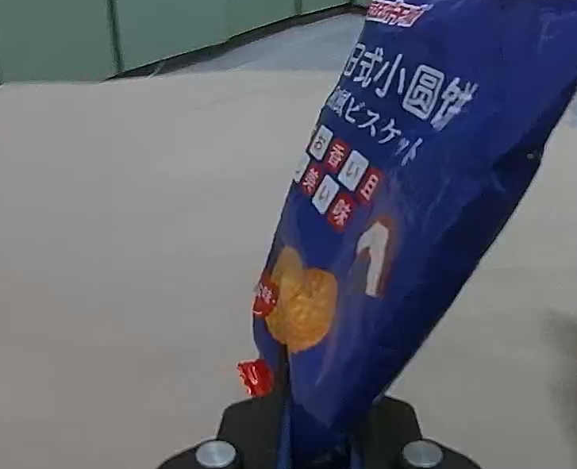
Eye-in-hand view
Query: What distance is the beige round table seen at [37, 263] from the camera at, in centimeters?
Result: Approx. 23.8 centimeters
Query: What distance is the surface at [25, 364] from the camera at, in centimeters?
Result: Approx. 19.1 centimeters
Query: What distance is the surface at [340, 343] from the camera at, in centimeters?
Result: Approx. 8.0 centimeters
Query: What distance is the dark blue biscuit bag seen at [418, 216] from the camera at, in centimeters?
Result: Approx. 7.0 centimeters
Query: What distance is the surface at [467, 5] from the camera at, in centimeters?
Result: Approx. 7.2 centimeters
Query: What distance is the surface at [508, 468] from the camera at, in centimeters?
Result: Approx. 15.4 centimeters
